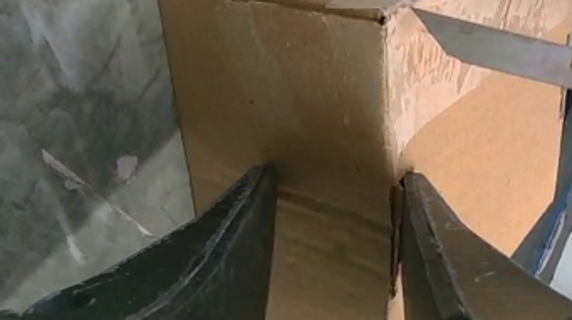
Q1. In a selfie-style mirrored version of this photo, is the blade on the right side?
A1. no

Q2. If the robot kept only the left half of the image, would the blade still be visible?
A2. no

